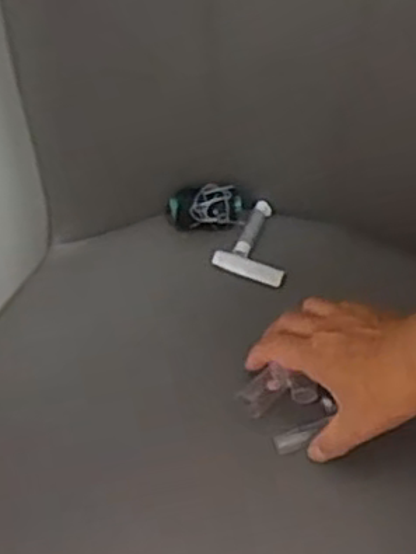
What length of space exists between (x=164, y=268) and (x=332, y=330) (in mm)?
161

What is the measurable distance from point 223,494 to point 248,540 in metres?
0.033

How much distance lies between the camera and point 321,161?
24.81 inches

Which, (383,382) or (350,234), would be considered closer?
(383,382)

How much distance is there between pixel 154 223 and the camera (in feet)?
2.115

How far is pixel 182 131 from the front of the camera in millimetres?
622

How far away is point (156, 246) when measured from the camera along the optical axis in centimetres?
63.1

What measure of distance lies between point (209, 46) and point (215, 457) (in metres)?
0.288

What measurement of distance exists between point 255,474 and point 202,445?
0.146 ft

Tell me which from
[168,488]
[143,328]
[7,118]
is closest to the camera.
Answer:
[168,488]

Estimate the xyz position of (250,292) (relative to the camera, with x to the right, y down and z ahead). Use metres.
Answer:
(0.032, 0.011, 0.610)

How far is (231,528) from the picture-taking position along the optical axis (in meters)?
0.533

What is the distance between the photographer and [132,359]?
595 mm

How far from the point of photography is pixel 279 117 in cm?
61.3

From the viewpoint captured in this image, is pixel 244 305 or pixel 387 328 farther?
pixel 244 305

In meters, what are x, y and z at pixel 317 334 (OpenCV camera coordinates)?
(0.070, 0.036, 0.519)

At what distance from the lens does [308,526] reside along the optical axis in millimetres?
525

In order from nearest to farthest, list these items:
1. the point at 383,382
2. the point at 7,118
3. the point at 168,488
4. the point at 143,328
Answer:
the point at 383,382 → the point at 168,488 → the point at 143,328 → the point at 7,118

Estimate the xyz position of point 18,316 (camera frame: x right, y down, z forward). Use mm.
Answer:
(-142, 29, 610)

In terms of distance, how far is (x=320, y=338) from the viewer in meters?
0.513

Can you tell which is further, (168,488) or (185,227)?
(185,227)

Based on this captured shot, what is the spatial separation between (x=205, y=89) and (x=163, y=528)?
12.17 inches

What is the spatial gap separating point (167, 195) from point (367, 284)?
17.5 cm
